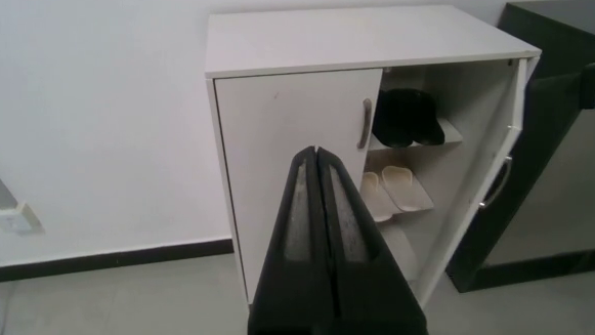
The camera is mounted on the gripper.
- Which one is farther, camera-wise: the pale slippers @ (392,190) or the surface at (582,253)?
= surface at (582,253)
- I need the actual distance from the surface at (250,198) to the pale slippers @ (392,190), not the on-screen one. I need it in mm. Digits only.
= 399
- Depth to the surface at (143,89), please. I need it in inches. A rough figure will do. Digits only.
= 26
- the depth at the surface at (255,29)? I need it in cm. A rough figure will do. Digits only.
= 53
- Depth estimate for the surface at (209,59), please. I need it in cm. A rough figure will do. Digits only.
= 42
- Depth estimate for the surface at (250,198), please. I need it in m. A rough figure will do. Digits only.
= 0.54
